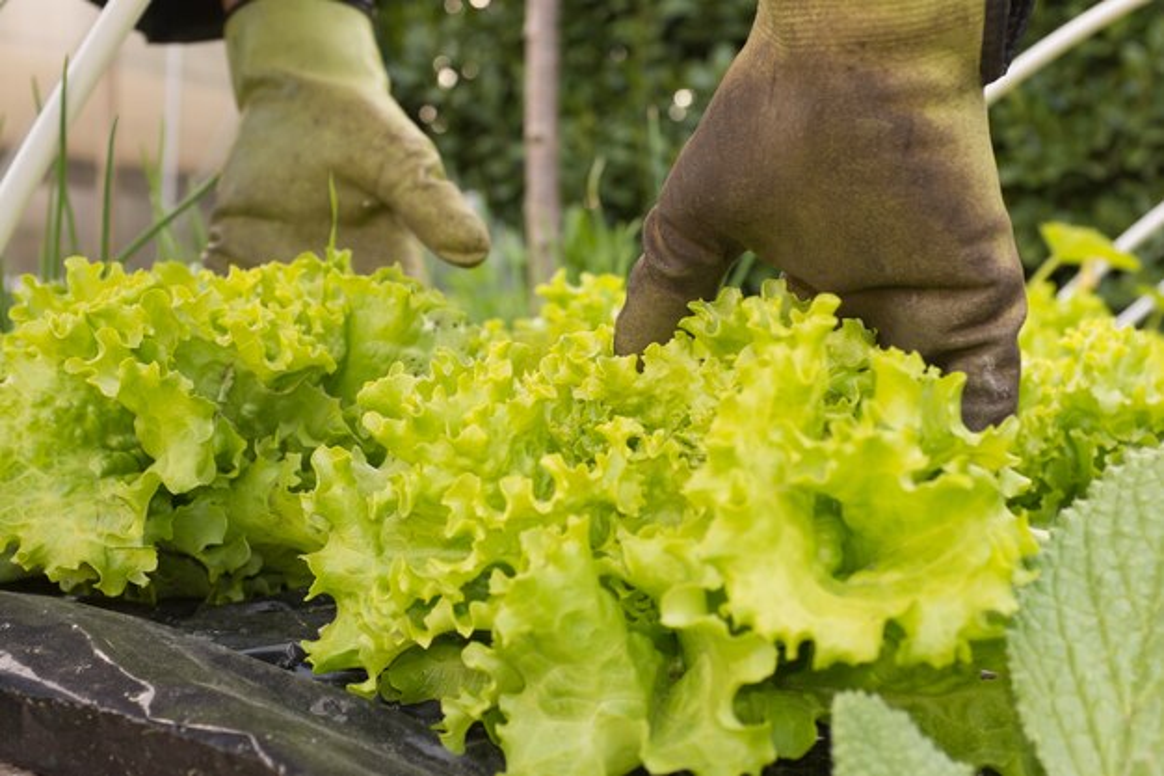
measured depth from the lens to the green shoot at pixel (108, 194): 105.7 cm.
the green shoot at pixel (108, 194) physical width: 0.6 cm.
